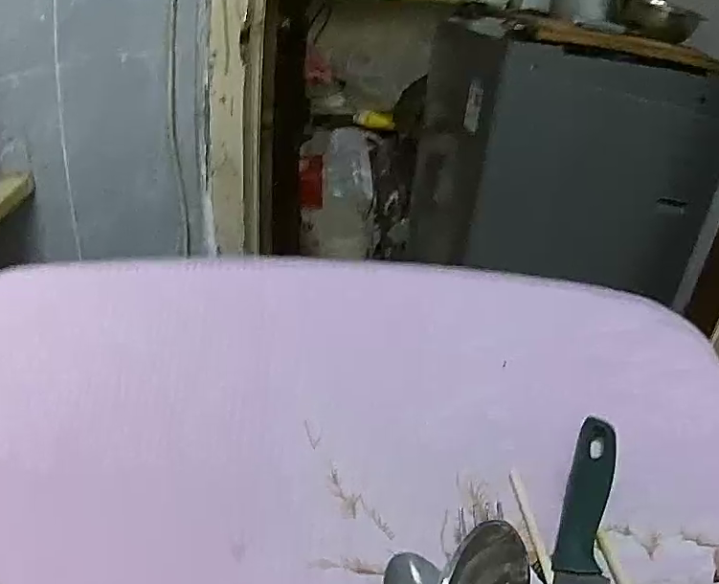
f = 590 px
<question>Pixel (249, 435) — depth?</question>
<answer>around 27.0 centimeters</answer>
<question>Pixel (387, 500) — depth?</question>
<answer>around 24.6 centimeters</answer>
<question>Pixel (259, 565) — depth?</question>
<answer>around 21.4 centimeters</answer>
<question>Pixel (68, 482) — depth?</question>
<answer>around 23.4 centimeters</answer>
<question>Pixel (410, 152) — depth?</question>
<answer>around 160.8 centimeters</answer>
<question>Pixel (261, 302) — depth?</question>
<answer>around 33.2 centimeters</answer>
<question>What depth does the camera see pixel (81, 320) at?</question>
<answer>around 29.9 centimeters</answer>
